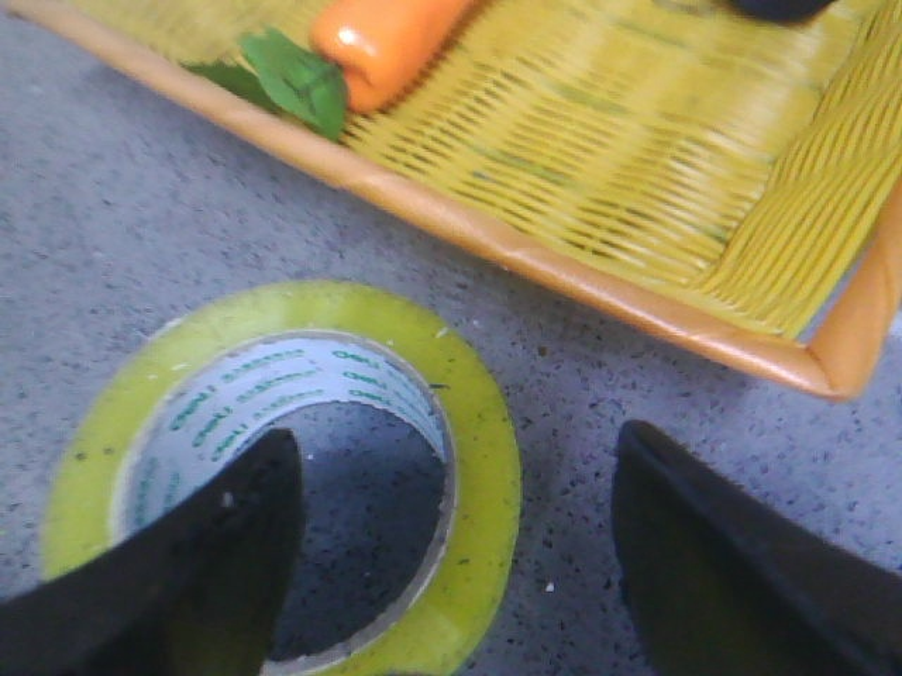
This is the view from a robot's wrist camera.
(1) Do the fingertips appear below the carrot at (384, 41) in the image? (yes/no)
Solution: Yes.
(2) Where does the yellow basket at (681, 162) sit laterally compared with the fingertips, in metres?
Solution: Right by 0.085m.
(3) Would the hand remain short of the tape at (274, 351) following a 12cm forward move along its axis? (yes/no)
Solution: No.
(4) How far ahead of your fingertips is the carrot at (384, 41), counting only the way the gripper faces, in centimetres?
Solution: 16.2cm.
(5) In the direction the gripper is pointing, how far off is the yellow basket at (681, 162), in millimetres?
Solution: 156mm.
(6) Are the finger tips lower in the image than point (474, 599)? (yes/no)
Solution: No.
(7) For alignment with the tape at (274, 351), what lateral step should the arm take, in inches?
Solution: Left by 1.8in.
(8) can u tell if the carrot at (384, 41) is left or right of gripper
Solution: Left.
